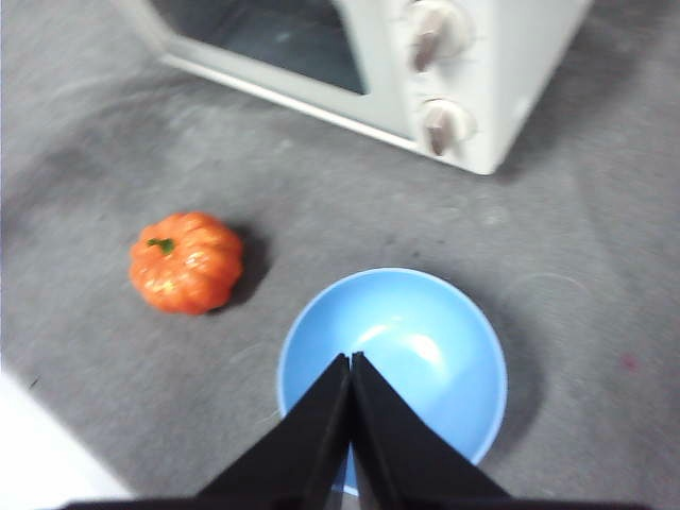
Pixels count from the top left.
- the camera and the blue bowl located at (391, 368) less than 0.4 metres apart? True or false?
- True
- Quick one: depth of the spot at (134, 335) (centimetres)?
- Estimated at 40.0 centimetres.
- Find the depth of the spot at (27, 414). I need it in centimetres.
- The depth is 38.9 centimetres.
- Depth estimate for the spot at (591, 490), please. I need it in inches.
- It's 11.2 inches away.
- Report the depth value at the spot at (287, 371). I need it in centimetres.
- Around 30.8 centimetres.
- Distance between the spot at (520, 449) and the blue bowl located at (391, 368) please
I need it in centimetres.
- They're about 9.5 centimetres apart.
